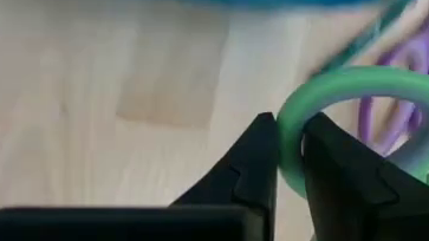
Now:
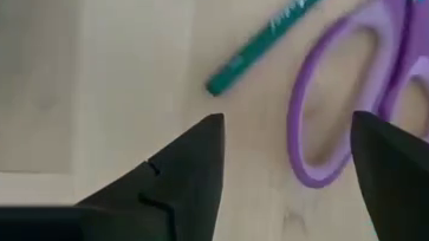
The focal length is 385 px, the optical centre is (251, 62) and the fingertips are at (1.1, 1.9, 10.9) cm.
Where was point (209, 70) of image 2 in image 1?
[311, 66]
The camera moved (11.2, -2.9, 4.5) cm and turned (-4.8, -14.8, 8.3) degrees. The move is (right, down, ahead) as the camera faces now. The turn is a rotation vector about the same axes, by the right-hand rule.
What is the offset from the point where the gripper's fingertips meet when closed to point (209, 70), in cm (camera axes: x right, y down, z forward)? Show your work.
Same point in image 1: (311, 66)
Lens distortion: small
Corrected for the turn = (311, 66) rotated by (4.8, 14.8, -8.3) degrees = (417, 16)
Parallax in x = 417 - 209 = 208 px
Pixels from centre = 417 - 251 = 166 px
Depth = (focal length * move right - pixels from centre * move ahead) / parallax = (385 * 11.2 - 166 * 4.5) / 208 = (4312 - 747) / 208 = 3565 / 208 = 17.1 cm
Right of the camera = (x - centre x) * depth / focal length = (209 - 251) * 17.1 / 385 = -1.9 cm
Down from the camera = (y - centre y) * depth / focal length = (70 - 62) * 17.1 / 385 = 0.4 cm
Offset = (right, down, depth) - fingertips = (-1.9, 0.4, 17.1) - (1.1, 1.9, 10.9) = (-3.0, -1.5, 6.2) cm
Would the fingertips close on that exact spot? no
